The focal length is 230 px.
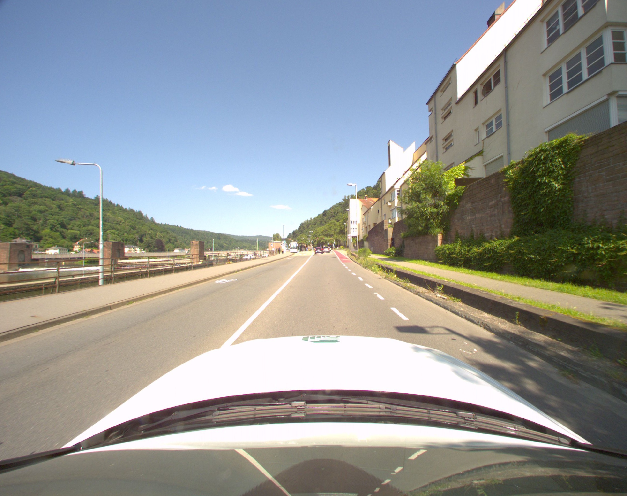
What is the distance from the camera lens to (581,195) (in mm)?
7658

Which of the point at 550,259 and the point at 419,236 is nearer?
the point at 550,259

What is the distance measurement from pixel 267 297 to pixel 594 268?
368 inches

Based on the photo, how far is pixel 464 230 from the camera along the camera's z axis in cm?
1393

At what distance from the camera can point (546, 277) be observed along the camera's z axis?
8.01 m

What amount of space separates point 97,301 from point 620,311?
12.4 meters

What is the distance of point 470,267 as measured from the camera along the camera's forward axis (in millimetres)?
12247

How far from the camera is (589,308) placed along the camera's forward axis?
4.65 m

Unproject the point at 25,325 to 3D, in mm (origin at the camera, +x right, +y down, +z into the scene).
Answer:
(-6036, 1612, 4845)

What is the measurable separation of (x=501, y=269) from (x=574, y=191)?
367 cm

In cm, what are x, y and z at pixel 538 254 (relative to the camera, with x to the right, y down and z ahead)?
(752, 27, 801)

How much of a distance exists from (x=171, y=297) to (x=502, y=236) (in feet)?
46.4

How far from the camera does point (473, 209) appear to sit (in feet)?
42.8

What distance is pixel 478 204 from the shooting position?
12.5 metres

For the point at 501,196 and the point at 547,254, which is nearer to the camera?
the point at 547,254

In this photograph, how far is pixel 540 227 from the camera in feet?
30.2

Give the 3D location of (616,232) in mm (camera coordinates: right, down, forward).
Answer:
(8382, -392, 6581)

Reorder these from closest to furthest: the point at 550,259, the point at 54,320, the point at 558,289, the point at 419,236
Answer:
the point at 54,320 < the point at 558,289 < the point at 550,259 < the point at 419,236

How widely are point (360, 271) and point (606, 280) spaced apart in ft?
32.7

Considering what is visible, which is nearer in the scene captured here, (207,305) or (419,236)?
(207,305)

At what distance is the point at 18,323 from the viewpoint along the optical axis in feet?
16.5

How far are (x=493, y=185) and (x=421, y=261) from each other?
256 inches

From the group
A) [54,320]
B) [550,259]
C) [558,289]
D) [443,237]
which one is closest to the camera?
[54,320]
